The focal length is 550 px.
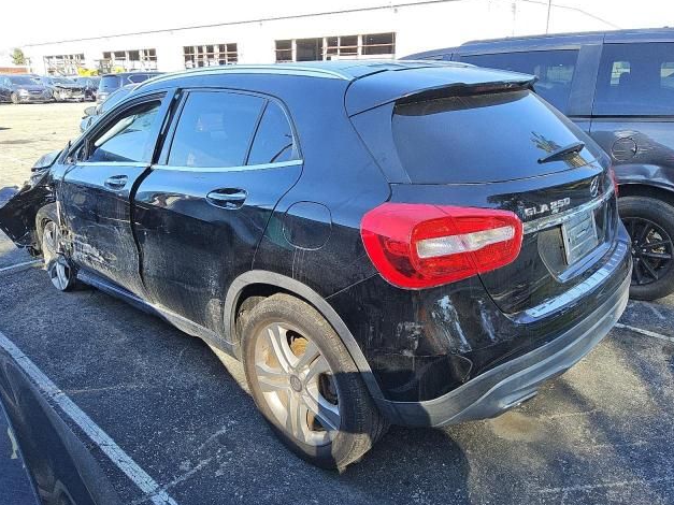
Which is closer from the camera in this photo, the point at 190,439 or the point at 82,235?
the point at 190,439

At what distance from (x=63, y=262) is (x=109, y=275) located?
920 millimetres

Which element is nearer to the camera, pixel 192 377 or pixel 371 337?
pixel 371 337

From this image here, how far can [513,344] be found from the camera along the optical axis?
209 cm

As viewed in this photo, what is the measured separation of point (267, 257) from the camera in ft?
7.96

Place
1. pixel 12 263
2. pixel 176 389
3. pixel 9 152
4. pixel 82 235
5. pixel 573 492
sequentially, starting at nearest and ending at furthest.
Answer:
pixel 573 492
pixel 176 389
pixel 82 235
pixel 12 263
pixel 9 152

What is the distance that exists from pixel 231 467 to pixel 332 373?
0.76 m

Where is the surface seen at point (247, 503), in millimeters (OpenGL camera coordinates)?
(-386, -1086, -2379)

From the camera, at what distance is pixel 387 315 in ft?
6.70

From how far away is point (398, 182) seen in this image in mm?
2073

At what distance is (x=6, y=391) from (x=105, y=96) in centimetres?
1800

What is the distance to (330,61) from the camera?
2.86m

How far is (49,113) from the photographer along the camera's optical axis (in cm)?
2547

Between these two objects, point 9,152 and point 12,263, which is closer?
point 12,263

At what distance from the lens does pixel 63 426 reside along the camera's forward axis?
1.69m

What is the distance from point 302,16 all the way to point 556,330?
35052 millimetres

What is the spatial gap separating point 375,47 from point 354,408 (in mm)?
31465

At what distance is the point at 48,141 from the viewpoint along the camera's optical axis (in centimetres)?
1495

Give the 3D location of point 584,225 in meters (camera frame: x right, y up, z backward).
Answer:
(1.12, 0.12, -2.48)

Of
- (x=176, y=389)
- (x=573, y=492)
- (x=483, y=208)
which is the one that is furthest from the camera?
(x=176, y=389)

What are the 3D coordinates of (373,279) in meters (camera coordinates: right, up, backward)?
(0.14, -0.10, -2.04)

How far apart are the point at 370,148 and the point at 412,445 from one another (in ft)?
4.90

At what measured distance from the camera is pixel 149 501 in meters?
2.41
